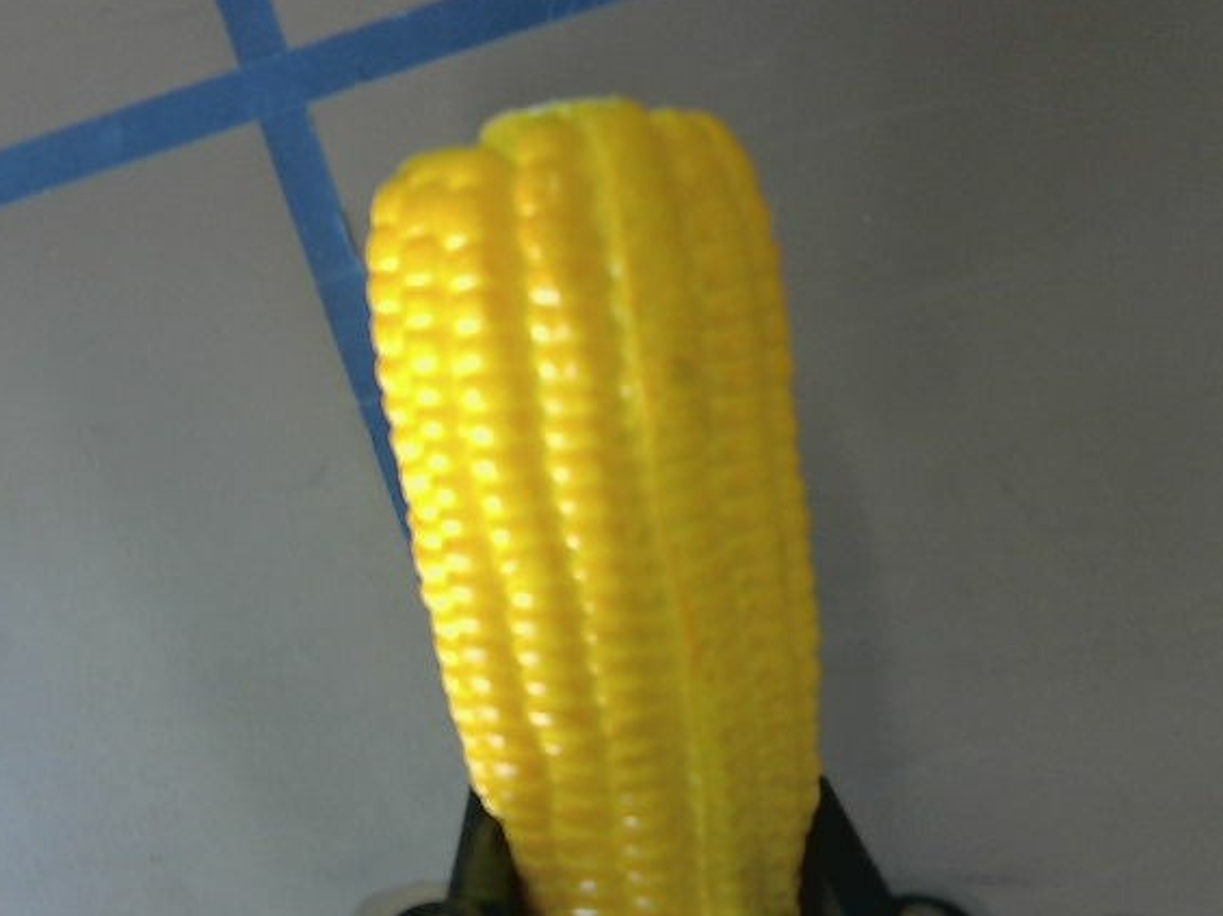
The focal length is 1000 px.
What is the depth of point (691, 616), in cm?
11.0
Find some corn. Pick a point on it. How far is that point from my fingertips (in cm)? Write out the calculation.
Where the fingertips would meet: pixel (646, 835), depth ≈ 16.0 cm
Corn: pixel (579, 325), depth ≈ 10.2 cm
Ahead = object depth - fingertip depth = 10.2 - 16.0 = -5.8 cm
Right of the fingertips ≈ -1.1 cm
Down from the fingertips ≈ -7.3 cm
Distance = sqrt(ahead^2 + right^2 + down^2) = sqrt((-5.8)^2 + (-1.1)^2 + (-7.3)^2) = 9.4 cm
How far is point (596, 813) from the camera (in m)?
0.116
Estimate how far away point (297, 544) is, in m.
0.209
